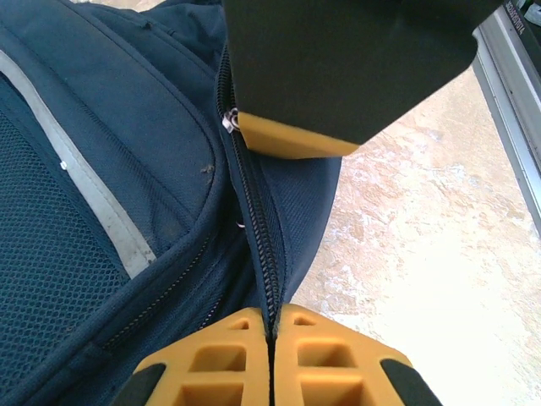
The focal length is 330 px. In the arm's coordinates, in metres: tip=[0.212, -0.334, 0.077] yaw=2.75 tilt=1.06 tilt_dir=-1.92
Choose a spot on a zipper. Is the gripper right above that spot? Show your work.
Zipper: pixel (254, 220)
Spot straight below the gripper: (274, 326)
Error right in the image ≈ -0.004 m
Error up in the image ≈ 0.021 m
Image right, in the arm's axes = (cos(yaw), sin(yaw)) = (cos(2.75), sin(2.75)) = (-0.924, 0.382)
Image up, in the arm's axes = (-sin(yaw), cos(yaw)) = (-0.382, -0.924)
Move = error right × image right + error up × image up = -0.004 × (-0.924, 0.382) + 0.021 × (-0.382, -0.924) = (-0.004, -0.021) m
Goal = tip + move = (0.212, -0.334) + (-0.004, -0.021) = (0.208, -0.355) m
Distance to move = √((-0.004)² + (-0.021)²) = 0.021 m
Lined up (within 0.02 m)? 0.021 ≥ 0.02, so no
